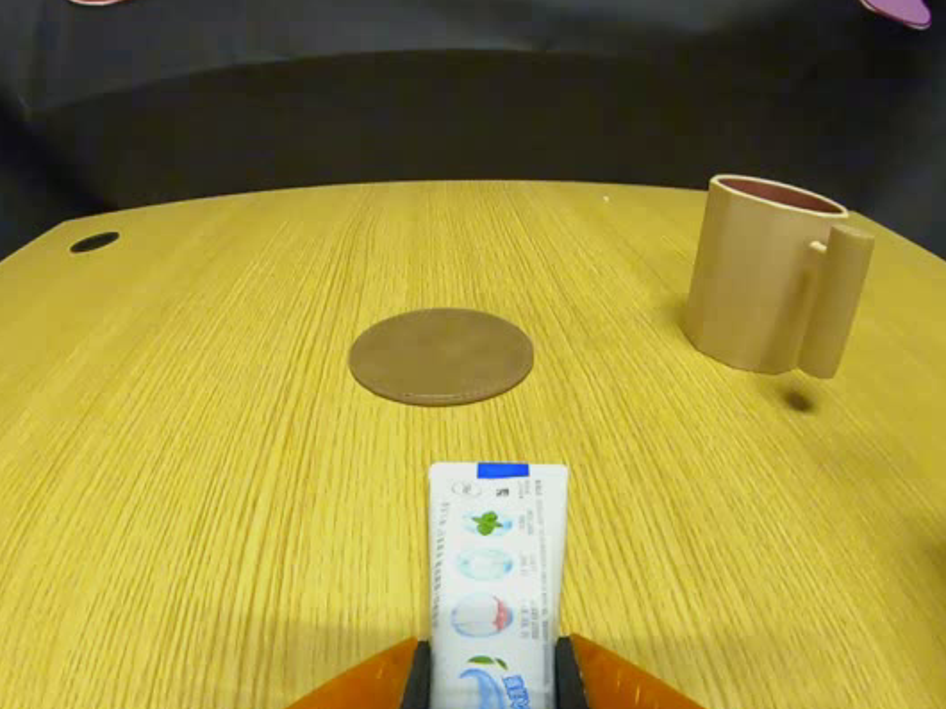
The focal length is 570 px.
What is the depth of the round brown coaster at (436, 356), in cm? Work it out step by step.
True size ~ 9.6 cm
Edges: (348, 357), (532, 357)
Size in the image = 532 - 348 = 184 px
Distance = focal length * true size / size in the image = 570 * 9.6 / 184 = 29.7 cm
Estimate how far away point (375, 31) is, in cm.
45.8
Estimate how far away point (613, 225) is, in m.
0.482
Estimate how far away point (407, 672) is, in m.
0.127
